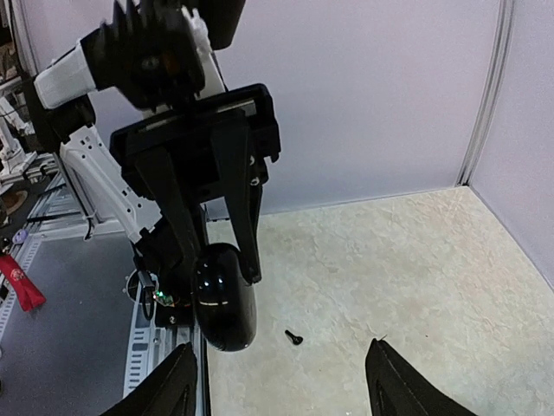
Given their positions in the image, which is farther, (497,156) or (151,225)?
(497,156)

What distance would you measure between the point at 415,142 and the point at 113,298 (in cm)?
75.0

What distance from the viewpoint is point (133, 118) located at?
523 mm

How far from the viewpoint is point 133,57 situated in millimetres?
88

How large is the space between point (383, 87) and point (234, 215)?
1.788ft

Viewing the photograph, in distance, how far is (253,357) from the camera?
1.343 feet

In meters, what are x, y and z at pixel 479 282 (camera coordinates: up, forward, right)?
(-0.150, 0.477, 0.396)

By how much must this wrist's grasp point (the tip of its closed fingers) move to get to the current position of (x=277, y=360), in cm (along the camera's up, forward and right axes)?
(-17.8, 31.2, -0.2)

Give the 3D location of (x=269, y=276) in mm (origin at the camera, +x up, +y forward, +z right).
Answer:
(-127, 528, -16)

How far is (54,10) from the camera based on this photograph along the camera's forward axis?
346 mm

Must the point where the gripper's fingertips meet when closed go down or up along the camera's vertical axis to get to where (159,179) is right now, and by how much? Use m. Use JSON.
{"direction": "up", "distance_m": 0.066}

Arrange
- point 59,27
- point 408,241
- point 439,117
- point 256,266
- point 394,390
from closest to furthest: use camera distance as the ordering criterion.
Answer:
1. point 394,390
2. point 256,266
3. point 59,27
4. point 408,241
5. point 439,117

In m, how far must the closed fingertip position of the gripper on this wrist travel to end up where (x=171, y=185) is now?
0.10

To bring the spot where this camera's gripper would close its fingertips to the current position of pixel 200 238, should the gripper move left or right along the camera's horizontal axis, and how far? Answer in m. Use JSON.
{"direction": "left", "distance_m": 0.047}

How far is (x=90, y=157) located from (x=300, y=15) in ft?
1.38

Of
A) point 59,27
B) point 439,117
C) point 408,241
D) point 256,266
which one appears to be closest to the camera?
point 256,266

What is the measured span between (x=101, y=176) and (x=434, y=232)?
647 millimetres

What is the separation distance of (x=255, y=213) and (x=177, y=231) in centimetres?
5.3

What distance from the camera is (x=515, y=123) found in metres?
0.52

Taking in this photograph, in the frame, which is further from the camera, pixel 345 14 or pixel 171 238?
pixel 345 14

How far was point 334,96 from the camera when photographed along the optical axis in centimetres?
56.1

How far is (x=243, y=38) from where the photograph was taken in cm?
46.3

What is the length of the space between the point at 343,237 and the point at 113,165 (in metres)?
0.45

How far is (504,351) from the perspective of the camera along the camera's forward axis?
36.1cm

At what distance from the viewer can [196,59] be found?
0.10 metres

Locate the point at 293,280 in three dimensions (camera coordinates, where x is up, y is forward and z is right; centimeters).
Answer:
(-13.2, 52.0, 2.6)

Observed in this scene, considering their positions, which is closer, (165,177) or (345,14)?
(165,177)
